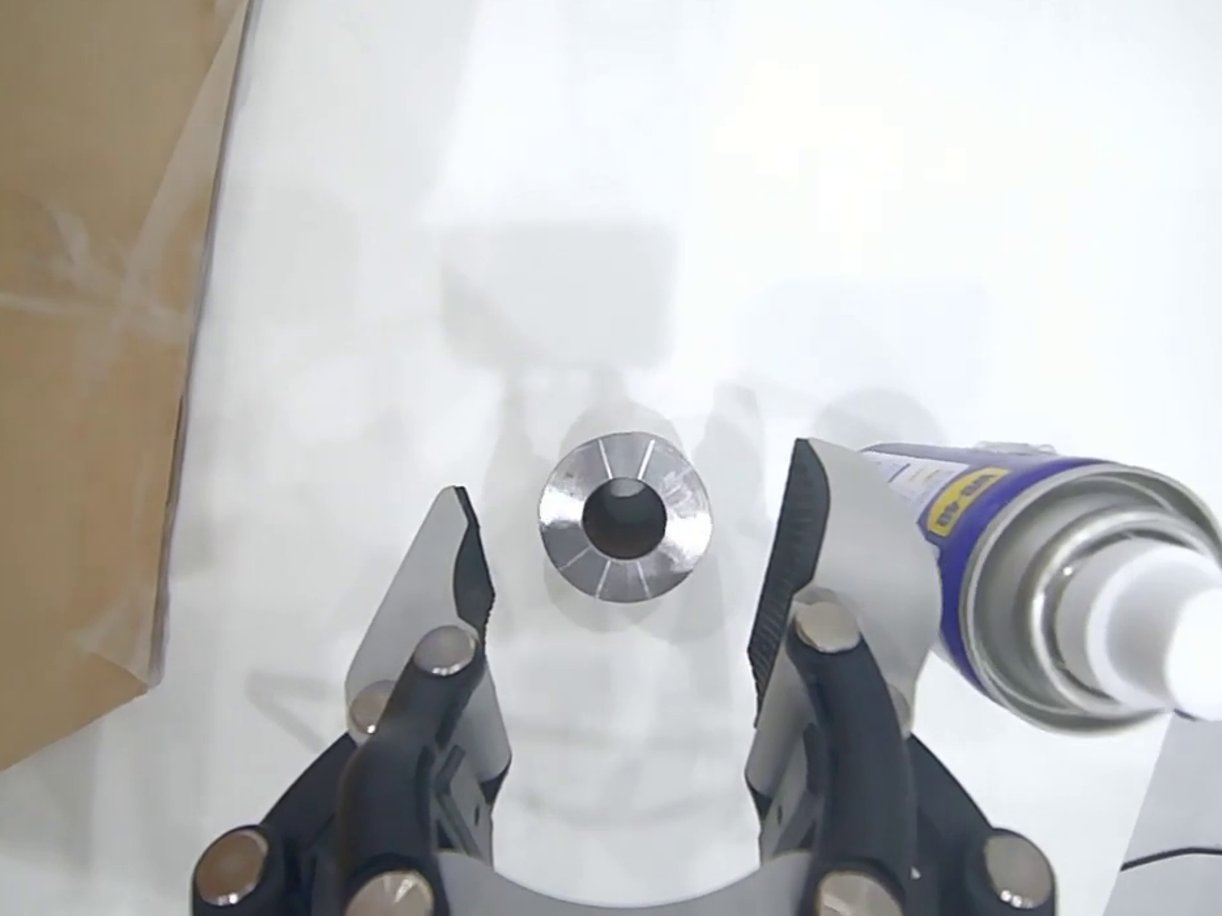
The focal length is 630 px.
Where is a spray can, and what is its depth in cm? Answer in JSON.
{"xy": [1088, 597], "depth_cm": 8.5}
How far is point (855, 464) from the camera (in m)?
0.112
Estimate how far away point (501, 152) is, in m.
0.180
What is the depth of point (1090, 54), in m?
0.168
